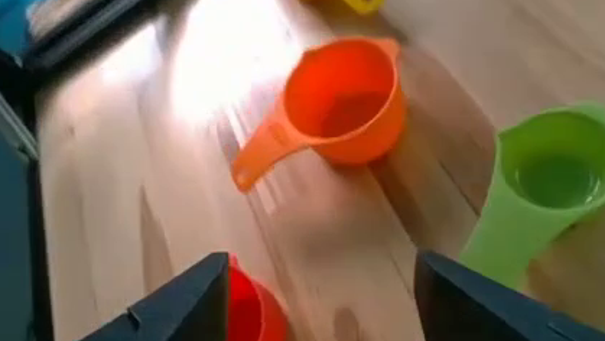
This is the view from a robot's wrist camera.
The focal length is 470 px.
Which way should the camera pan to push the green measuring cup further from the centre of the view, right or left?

left

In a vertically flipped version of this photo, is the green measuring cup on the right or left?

right

